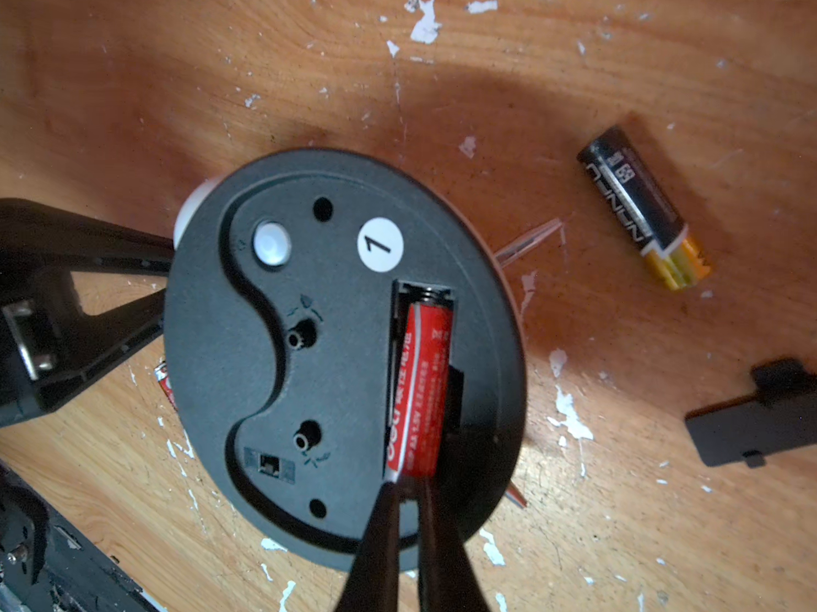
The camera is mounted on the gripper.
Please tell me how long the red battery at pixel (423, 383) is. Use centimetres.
4.1 centimetres
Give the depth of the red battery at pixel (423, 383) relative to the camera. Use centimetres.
9.2 centimetres
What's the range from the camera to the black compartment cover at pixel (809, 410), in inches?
4.3 inches
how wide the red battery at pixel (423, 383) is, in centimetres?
1.3 centimetres
